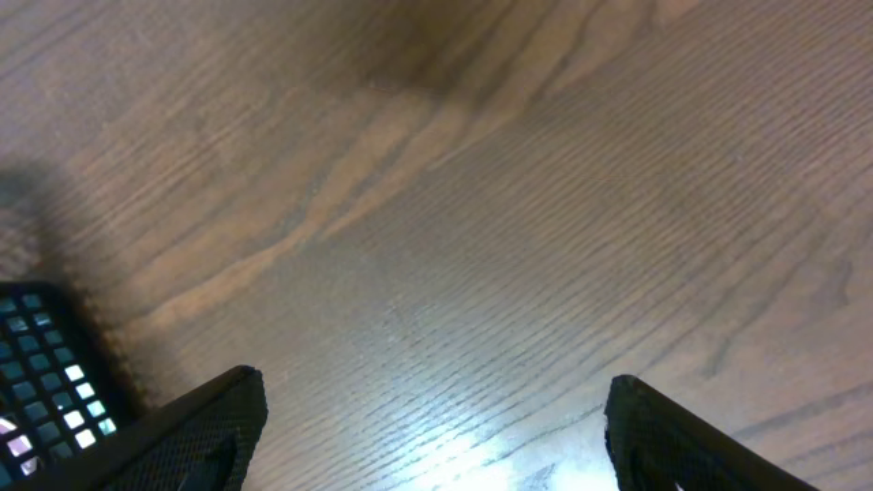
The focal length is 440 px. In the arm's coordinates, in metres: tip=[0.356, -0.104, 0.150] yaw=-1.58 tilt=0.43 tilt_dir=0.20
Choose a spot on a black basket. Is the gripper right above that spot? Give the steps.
Black basket: at (64, 403)
Where the gripper would land: (460, 301)
Offset right in the picture ≈ -0.213 m
Offset up in the picture ≈ -0.057 m
Picture right, in the arm's axes = (cos(yaw), sin(yaw)) = (cos(-1.58), sin(-1.58)) = (-0.009, -1.000)
Picture up, in the arm's axes = (-sin(yaw), cos(yaw)) = (1.000, -0.009)
Move = offset right × picture right + offset up × picture up = -0.213 × (-0.009, -1.000) + (-0.057) × (1.000, -0.009) = (-0.055, 0.214) m
Target = tip + move = (0.356, -0.104) + (-0.055, 0.214) = (0.301, 0.110) m
Length of the move = √((-0.055)² + 0.214²) = 0.221 m
Lined up (within 0.02 m)? 0.221 ≥ 0.02, so no
